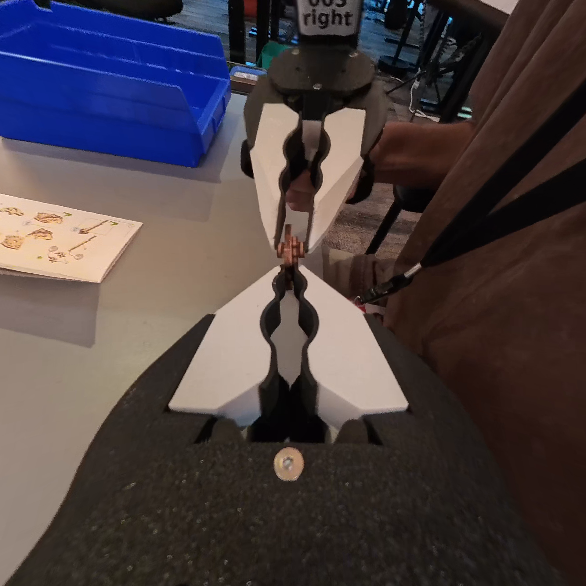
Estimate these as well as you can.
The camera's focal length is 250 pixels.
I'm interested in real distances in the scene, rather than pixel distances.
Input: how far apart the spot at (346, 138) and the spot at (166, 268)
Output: 21 centimeters
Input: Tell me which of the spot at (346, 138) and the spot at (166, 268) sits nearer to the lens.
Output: The spot at (346, 138)
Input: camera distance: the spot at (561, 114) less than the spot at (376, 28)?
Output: Yes
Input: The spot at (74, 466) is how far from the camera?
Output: 17 centimeters
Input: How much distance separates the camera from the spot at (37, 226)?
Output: 27 centimeters
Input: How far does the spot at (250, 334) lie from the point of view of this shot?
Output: 9 centimeters
